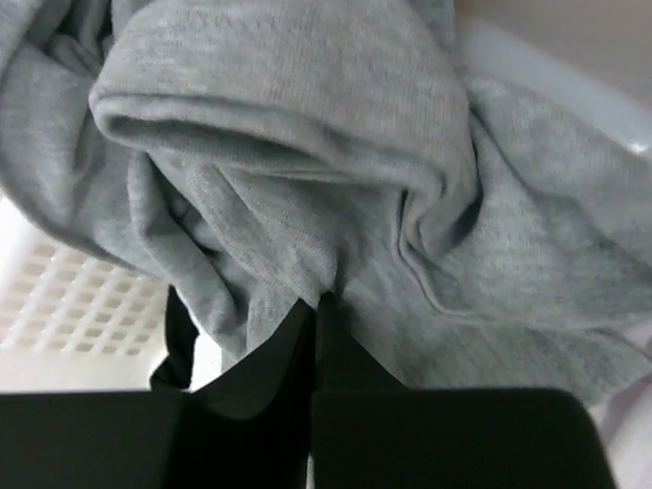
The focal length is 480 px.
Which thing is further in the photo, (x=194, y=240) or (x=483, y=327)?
(x=194, y=240)

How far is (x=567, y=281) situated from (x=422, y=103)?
4.9 cm

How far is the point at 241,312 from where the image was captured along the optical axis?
0.550ft

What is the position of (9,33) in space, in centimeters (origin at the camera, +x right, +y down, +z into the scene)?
(-6.9, -4.6, 10.3)

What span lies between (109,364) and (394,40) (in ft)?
0.761

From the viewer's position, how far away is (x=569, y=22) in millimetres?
96

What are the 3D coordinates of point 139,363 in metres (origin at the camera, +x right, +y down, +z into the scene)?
(-0.103, 0.066, 0.263)

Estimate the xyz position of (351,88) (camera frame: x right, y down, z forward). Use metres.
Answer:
(0.004, -0.027, 0.084)

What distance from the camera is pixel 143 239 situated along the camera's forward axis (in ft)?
0.499

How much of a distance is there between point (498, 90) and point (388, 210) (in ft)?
0.122

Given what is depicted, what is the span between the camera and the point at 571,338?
0.363ft

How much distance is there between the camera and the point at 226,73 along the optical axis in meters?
0.081

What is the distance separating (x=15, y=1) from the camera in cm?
10.2

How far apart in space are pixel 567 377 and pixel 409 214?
56 millimetres

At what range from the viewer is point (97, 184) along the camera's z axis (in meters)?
0.145

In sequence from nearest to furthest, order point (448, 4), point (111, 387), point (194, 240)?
point (448, 4)
point (194, 240)
point (111, 387)

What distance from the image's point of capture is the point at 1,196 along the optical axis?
19.5 centimetres

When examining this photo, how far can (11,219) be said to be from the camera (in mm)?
195

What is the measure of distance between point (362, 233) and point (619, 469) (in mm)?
86

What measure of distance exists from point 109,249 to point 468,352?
124mm

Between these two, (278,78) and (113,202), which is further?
(113,202)

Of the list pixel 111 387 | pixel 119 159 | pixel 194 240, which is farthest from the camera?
pixel 111 387

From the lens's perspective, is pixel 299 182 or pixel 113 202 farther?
pixel 113 202
